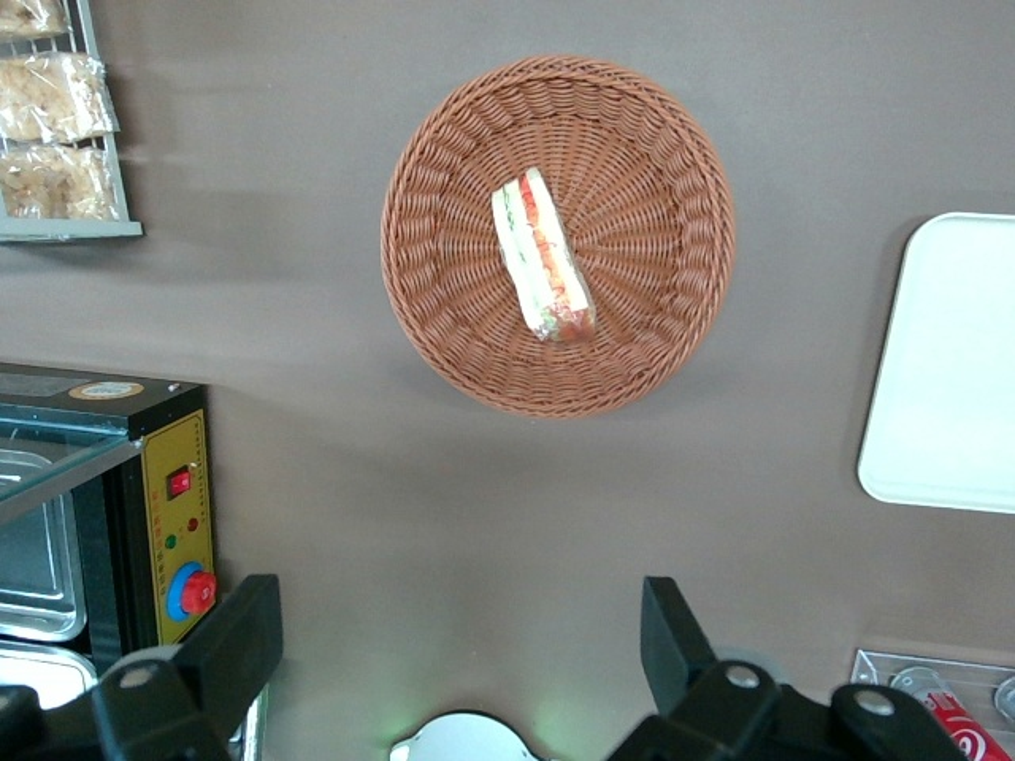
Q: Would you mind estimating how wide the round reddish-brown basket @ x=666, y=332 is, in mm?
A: 292 millimeters
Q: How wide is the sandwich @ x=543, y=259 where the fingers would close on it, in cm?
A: 5 centimeters
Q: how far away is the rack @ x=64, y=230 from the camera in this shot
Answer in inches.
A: 22 inches
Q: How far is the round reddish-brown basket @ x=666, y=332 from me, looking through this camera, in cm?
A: 54 centimeters
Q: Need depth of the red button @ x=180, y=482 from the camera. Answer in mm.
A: 613 millimeters
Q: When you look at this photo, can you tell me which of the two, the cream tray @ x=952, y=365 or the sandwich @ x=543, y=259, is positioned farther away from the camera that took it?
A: the cream tray
